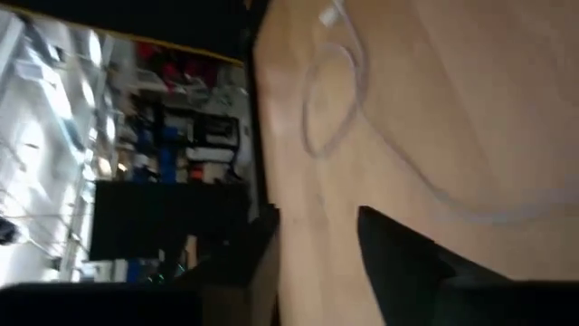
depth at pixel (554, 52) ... 145 mm
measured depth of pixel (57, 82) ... 3974 mm
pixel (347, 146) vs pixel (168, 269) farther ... pixel (168, 269)
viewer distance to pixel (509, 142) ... 160 mm
